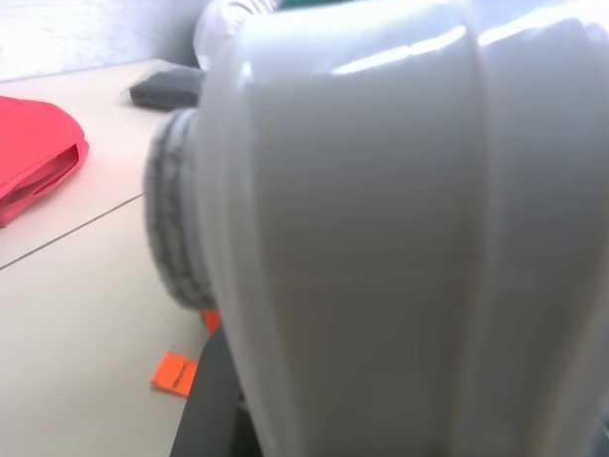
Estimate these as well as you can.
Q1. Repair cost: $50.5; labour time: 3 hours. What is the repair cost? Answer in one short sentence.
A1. The repair cost is $50.5.

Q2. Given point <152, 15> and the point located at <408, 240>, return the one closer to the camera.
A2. point located at <408, 240>

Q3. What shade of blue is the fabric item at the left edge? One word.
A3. Red

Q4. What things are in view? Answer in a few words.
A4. Shiny grey object, red fabric item, small orange piece, dark object, pale table.

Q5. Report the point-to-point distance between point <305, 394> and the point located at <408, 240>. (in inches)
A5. 0.9

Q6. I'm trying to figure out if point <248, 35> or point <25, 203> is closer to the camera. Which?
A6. point <248, 35>

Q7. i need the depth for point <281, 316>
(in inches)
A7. 1.7

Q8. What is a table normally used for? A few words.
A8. Holding things or working on.

